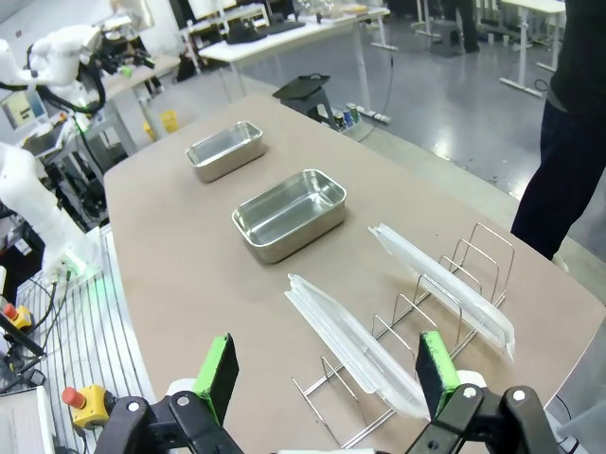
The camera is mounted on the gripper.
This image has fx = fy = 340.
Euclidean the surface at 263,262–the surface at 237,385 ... 22 centimetres.
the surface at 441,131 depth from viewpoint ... 233 centimetres.
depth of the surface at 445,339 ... 41 centimetres.
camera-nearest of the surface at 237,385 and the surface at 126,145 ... The surface at 237,385.
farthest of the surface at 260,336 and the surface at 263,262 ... The surface at 263,262.
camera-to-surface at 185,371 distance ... 46 centimetres.
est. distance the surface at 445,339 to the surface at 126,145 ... 257 centimetres.
